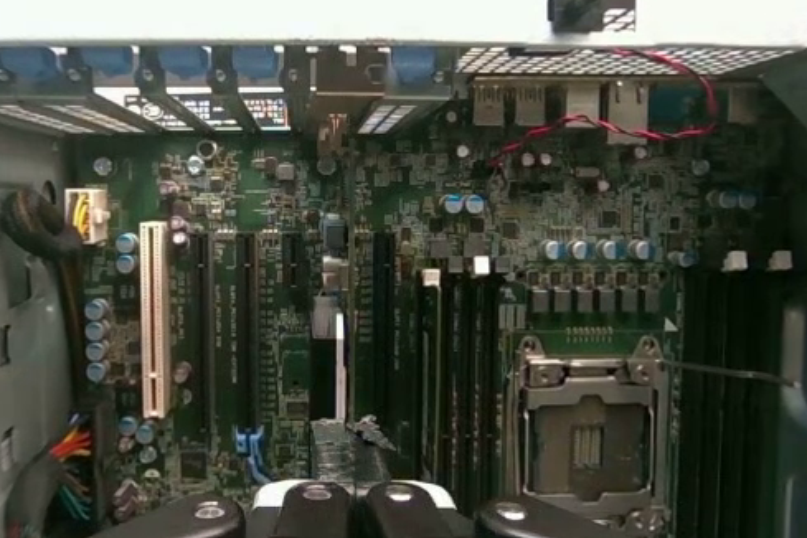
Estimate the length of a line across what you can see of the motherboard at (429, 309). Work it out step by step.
Real size ≈ 27.7 cm
Opposite edges: (86, 294), (689, 321)
Size in pixels = √((689 - 86)² + (321 - 294)²) = 604 px
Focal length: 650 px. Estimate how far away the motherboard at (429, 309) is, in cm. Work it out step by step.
Distance from the camera = focal length × real size / size in pixels = 650 × 27.7 / 604 = 29.8 cm
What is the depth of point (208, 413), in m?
0.29
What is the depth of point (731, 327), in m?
0.30
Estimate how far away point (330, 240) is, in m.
0.23
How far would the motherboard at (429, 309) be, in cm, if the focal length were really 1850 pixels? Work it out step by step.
Distance from the camera = focal length × real size / size in pixels = 1850 × 27.7 / 604 = 84.8 cm
